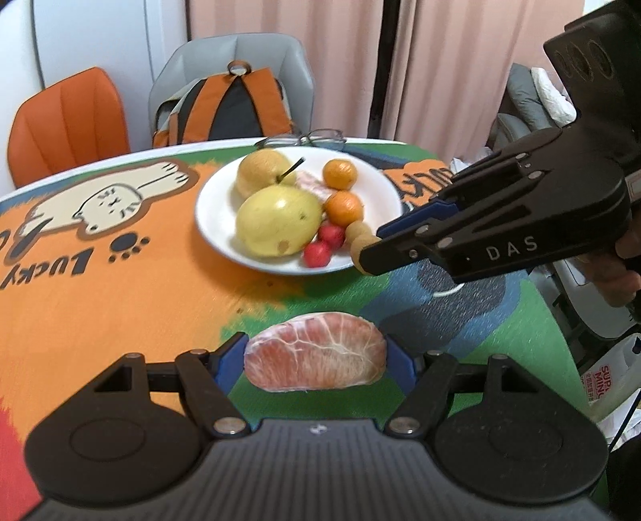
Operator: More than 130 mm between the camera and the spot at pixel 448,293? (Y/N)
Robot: Y
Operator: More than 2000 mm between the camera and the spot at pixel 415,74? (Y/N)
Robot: N
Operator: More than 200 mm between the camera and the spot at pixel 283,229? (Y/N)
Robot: Y
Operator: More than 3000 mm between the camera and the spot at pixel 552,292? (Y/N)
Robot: N
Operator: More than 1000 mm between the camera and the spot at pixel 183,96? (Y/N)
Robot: N
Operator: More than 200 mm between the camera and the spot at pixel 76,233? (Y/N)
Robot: Y
